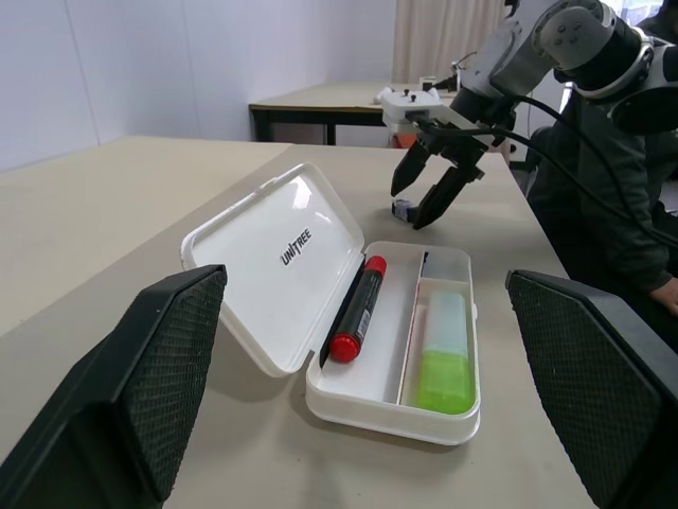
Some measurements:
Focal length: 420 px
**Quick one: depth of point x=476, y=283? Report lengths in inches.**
Its depth is about 13.4 in.

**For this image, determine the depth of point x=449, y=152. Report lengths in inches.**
15.8 in.

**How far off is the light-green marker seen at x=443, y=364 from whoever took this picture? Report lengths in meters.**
I'd estimate 0.226 m.

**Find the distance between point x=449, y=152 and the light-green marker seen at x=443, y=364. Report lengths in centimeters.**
Just about 24.1 cm.

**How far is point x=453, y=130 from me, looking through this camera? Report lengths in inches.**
The camera is 15.0 in from point x=453, y=130.

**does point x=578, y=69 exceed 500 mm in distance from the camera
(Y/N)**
N

